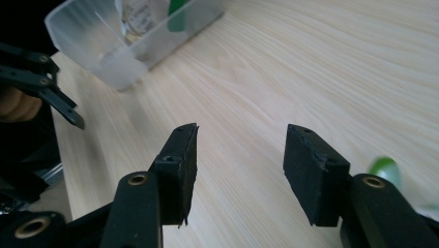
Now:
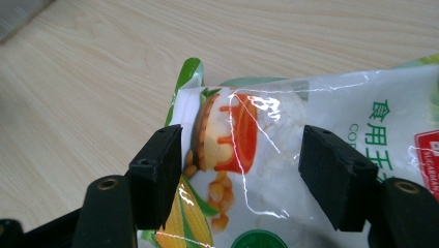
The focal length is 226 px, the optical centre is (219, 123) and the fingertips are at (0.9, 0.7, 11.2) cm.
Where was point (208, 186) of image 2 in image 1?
out of view
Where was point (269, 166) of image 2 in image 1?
out of view
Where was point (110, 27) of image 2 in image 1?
[253, 74]
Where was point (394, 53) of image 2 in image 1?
out of view
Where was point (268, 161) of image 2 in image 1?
out of view
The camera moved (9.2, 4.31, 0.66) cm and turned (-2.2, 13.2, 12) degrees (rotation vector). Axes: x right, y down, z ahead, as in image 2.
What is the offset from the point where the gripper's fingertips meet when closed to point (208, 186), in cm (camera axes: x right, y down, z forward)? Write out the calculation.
Same point in image 1: out of view, so can't triangulate
Depth ≈ 10.1 cm
Right of the camera = (x − centre x) × depth ÷ focal length = (208 − 219) × 10.1 ÷ 226 = -0.5 cm
Down from the camera = (y − centre y) × depth ÷ focal length = (186 − 123) × 10.1 ÷ 226 = 2.8 cm
Offset = (right, down, depth) − fingertips = (-0.5, 2.8, 10.1) − (0.9, 0.7, 11.2) = (-1.4, 2.1, -1.1) cm
Between the fingers? maybe
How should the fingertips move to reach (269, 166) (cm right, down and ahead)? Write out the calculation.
Same point in image 1: out of view, so can't triangulate
Depth ≈ 10.1 cm
Right of the camera = (x − centre x) × depth ÷ focal length = (269 − 219) × 10.1 ÷ 226 = 2.2 cm
Down from the camera = (y − centre y) × depth ÷ focal length = (166 − 123) × 10.1 ÷ 226 = 1.9 cm
Offset = (right, down, depth) − fingertips = (2.2, 1.9, 10.1) − (0.9, 0.7, 11.2) = (1.3, 1.2, -1.1) cm
Between the fingers? yes
